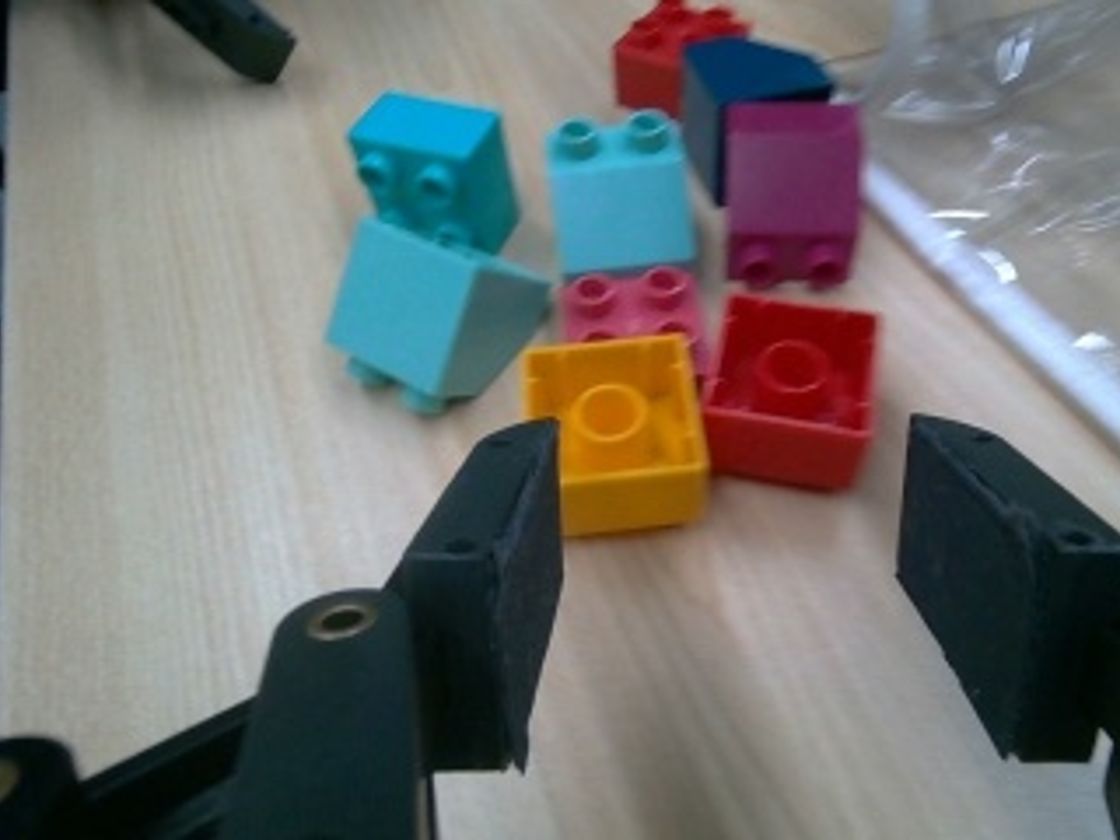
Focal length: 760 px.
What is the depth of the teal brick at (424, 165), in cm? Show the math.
True size: about 3.8 cm
Opposite edges: (351, 149), (512, 186)
Size in the image = sqrt((512 - 351)^2 + (186 - 149)^2) = 165 px
Distance from the camera = focal length * true size / size in the image = 760 * 3.8 / 165 = 17.5 cm
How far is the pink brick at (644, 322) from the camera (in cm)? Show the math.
True size: about 3.2 cm
Opposite edges: (561, 322), (701, 322)
Size in the image = 701 - 561 = 140 px
Distance from the camera = focal length * true size / size in the image = 760 * 3.2 / 140 = 17.4 cm
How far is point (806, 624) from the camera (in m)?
0.141
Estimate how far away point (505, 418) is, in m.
0.168
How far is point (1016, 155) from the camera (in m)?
0.219
